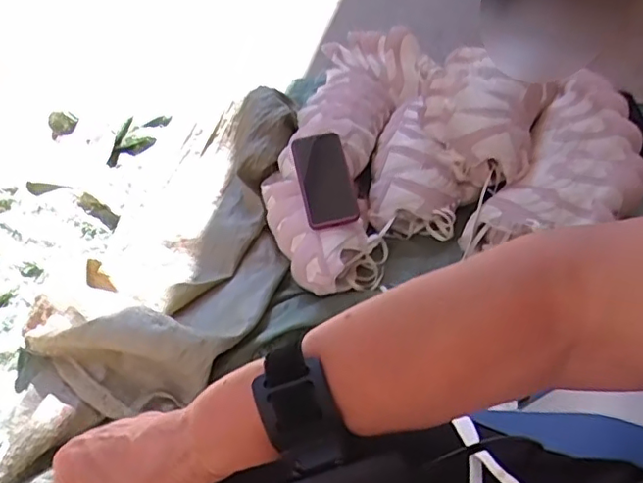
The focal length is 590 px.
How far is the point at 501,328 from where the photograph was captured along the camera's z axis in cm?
26.8

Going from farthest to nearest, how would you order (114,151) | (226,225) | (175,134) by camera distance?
(114,151)
(175,134)
(226,225)

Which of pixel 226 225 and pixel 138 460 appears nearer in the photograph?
pixel 138 460

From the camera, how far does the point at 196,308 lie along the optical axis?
95.6cm

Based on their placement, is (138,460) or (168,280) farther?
(168,280)

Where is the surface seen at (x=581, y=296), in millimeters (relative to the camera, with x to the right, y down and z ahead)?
(113, 24, 256)

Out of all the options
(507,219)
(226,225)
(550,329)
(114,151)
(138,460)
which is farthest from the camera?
(114,151)

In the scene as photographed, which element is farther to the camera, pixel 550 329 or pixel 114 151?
pixel 114 151

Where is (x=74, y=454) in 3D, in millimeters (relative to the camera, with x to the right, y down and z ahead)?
(-131, 113, 313)

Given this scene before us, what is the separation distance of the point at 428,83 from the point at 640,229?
34.24 inches

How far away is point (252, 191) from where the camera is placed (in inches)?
40.90

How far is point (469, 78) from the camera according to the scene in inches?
39.91

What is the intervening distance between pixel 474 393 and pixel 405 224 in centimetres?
76.3

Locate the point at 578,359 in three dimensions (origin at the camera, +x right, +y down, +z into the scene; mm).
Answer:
(118, 54, 270)

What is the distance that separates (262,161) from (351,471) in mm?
807

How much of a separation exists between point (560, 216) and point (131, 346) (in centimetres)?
65.8

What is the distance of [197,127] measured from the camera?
112.5 cm

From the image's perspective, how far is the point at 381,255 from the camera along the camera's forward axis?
3.311ft

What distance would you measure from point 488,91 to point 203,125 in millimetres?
524

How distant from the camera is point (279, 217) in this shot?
974mm

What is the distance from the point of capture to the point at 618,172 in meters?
0.942

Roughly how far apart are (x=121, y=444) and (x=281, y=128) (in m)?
0.829

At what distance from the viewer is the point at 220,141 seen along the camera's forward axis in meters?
1.137
